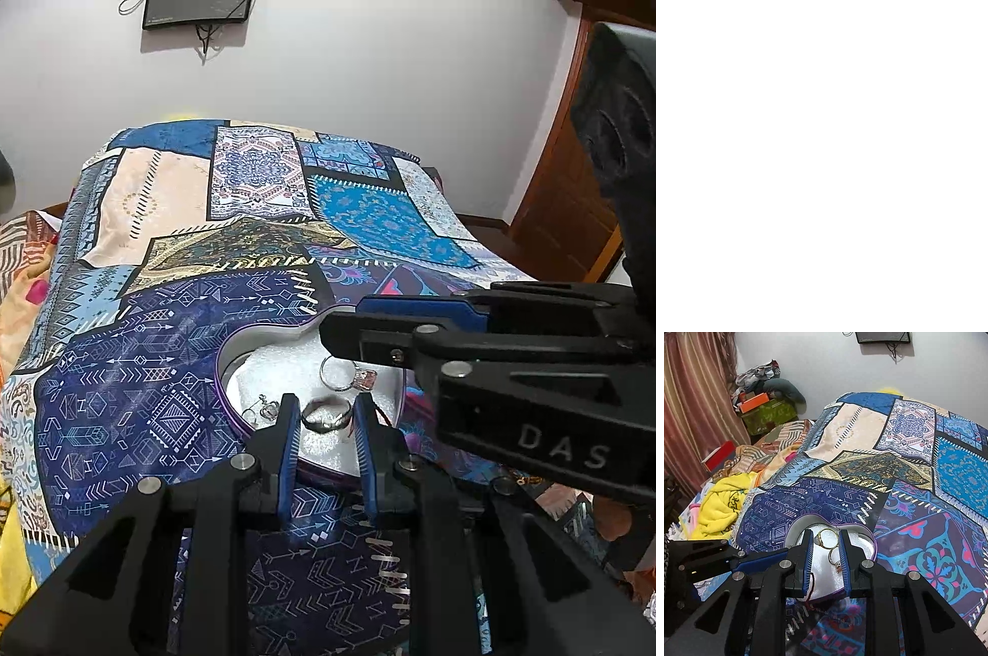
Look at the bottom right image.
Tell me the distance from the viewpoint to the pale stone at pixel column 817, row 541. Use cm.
It's about 16.8 cm away.
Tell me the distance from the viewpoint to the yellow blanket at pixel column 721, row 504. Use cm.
38.8 cm or so.
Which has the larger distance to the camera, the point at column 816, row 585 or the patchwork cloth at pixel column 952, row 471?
I think the patchwork cloth at pixel column 952, row 471.
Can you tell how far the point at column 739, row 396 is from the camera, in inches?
Depth: 47.0 in.
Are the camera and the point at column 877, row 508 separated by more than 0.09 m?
Yes.
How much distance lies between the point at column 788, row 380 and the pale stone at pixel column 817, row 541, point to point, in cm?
It comes to 174.6 cm.
